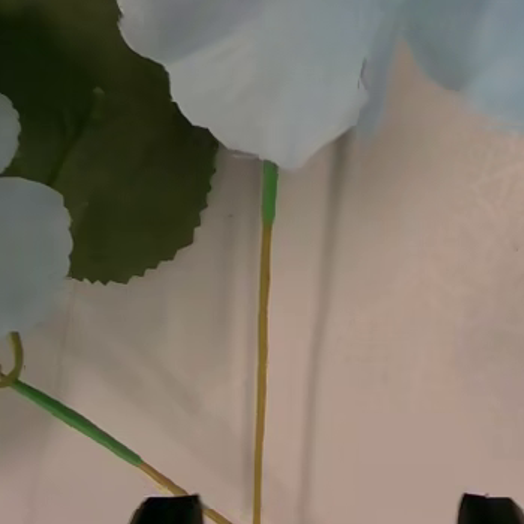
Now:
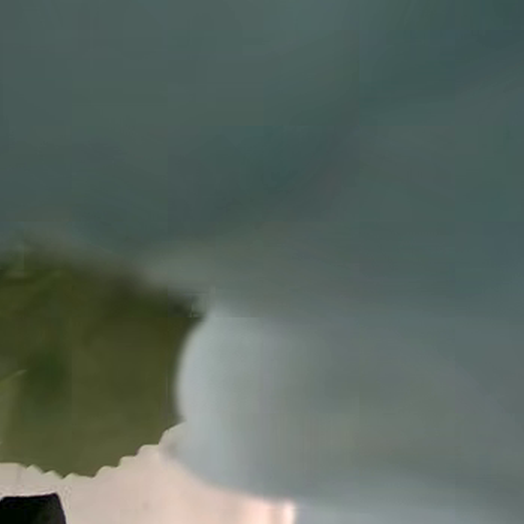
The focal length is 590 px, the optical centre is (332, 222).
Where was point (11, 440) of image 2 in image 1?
[72, 257]
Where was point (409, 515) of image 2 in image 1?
[345, 337]
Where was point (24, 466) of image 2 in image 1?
[79, 280]
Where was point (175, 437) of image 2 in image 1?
[184, 261]
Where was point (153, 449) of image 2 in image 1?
[168, 270]
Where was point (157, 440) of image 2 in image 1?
[171, 260]
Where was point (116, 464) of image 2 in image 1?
[141, 278]
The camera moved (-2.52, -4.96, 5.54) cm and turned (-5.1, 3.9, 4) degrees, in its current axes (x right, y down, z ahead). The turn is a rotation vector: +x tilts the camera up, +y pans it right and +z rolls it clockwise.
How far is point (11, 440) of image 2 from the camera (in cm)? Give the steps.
In image 1: (72, 257)
Lens distortion: small
Corrected for the turn = (72, 257) rotated by (5.1, -3.9, -4) degrees = (25, 225)
Parallax in y = 225 - 440 = -215 px
Pixels from centre = 225 - 222 = 3 px
Depth = (focal length * move down - pixels from centre * move ahead) / parallax = (590 * (-4.96) - 3 * 5.54) / (-215) = (-2926.4 - 16.62) / (-215) = -2943.02 / (-215) = 13.7 cm
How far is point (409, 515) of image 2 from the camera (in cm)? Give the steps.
In image 1: (345, 337)
Lens distortion: small
Corrected for the turn = (345, 337) rotated by (5.1, -3.9, -4) degrees = (311, 284)
Parallax in y = 284 - 515 = -231 px
Pixels from centre = 284 - 222 = 62 px
Depth = (focal length * move down - pixels from centre * move ahead) / parallax = (590 * (-4.96) - 62 * 5.54) / (-231) = (-2926.4 - 343.48) / (-231) = -3269.88 / (-231) = 14.2 cm
